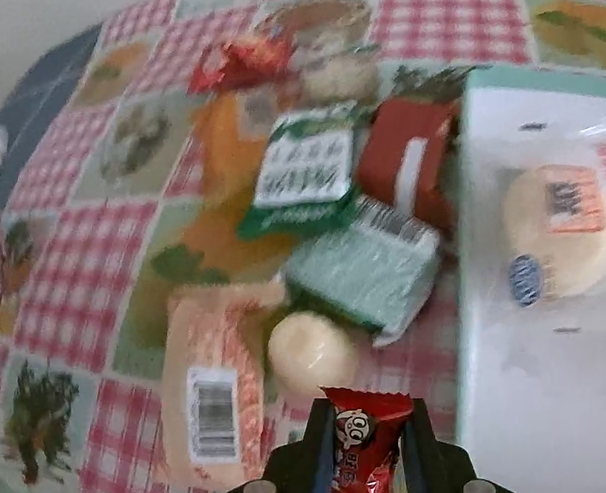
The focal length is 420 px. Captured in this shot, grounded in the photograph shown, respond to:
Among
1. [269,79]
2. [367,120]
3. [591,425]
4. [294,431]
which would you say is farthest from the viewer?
[269,79]

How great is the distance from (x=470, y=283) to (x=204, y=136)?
0.563ft

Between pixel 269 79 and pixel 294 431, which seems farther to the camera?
pixel 269 79

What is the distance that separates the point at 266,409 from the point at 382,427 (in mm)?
97

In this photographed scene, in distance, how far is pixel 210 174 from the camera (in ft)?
0.737

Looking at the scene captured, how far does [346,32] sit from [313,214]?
21.5 cm

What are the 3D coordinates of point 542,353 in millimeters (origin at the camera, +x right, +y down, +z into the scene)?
(102, 44, 154)

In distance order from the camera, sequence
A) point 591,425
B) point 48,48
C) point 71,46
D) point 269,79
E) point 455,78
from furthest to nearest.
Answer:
point 48,48, point 71,46, point 269,79, point 455,78, point 591,425

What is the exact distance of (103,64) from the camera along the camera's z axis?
0.443m

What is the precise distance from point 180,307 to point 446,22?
284 mm

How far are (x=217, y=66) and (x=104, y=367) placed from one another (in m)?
0.216

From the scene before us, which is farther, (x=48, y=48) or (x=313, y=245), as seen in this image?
(x=48, y=48)

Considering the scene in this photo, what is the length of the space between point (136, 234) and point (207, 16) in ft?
0.892

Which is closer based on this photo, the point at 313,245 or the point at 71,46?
the point at 313,245

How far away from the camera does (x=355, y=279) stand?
0.174 m

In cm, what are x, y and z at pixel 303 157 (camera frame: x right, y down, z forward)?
(-0.1, -3.9, 18.3)

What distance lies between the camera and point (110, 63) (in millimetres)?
437

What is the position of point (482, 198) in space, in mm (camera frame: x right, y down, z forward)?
(79, -23, 174)

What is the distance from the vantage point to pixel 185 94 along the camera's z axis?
1.113 ft

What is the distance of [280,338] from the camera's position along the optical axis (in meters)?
0.162

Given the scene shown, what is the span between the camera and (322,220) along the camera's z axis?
0.586ft

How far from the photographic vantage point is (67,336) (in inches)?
9.86

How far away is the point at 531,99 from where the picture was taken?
0.691 ft
